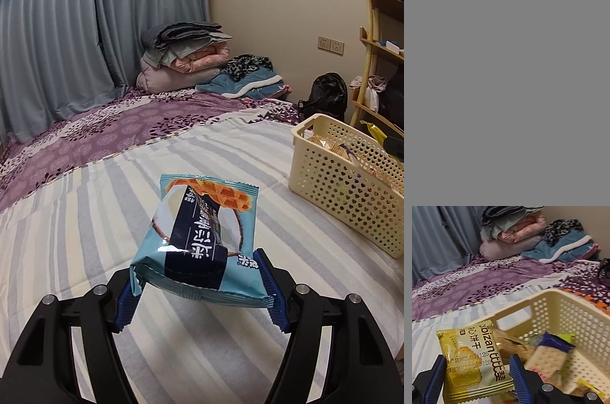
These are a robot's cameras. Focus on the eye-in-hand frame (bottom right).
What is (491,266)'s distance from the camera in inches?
48.61

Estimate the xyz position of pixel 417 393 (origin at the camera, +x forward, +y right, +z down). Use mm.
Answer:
(60, -47, 46)

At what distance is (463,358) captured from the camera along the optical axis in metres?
0.109

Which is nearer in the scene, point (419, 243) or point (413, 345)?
point (413, 345)

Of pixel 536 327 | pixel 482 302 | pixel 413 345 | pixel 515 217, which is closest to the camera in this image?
pixel 536 327

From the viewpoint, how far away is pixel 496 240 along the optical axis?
4.213 ft

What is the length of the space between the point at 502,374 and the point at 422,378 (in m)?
0.057

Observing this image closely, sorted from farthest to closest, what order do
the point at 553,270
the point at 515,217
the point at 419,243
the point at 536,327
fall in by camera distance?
the point at 419,243, the point at 515,217, the point at 553,270, the point at 536,327

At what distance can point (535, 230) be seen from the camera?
1229mm

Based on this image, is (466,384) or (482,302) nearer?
(466,384)

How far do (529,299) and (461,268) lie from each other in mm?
1273

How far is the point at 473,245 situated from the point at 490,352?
1587 millimetres

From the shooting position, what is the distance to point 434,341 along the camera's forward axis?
419 millimetres

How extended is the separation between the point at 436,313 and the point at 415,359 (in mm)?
439

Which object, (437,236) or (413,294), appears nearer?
(413,294)

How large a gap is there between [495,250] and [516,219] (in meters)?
0.340

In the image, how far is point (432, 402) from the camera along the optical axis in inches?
2.56

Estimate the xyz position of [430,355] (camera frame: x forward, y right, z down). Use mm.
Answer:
(357, -208, 133)

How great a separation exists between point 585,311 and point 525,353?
0.120 metres

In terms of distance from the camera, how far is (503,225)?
1.179 metres

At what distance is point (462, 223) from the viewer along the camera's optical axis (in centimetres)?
136.5

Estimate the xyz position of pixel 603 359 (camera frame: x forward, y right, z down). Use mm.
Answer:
(216, 159, 83)

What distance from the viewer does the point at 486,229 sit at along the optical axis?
4.165 ft
